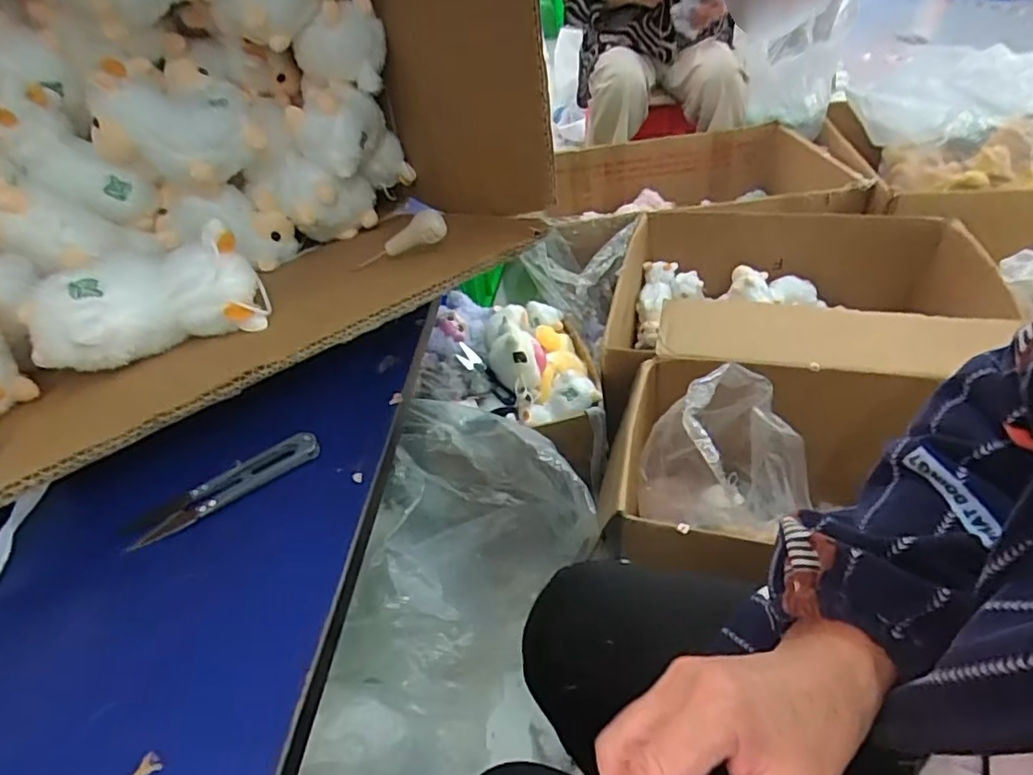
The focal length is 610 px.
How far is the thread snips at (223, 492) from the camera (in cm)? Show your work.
Edges: (126, 550), (319, 445)
Real span ≈ 11.9 cm
Apparent span = √((319 - 126)² + (550 - 445)²) = 220 px
Depth = focal length · real span / apparent span = 610 · 11.9 / 220 = 33.0 cm
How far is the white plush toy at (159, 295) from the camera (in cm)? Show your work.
Edges: (28, 334), (255, 271)
Real span ≈ 14.3 cm
Apparent span = √((255 - 28)² + (334 - 271)²) = 236 px
Depth = focal length · real span / apparent span = 610 · 14.3 / 236 = 37.0 cm
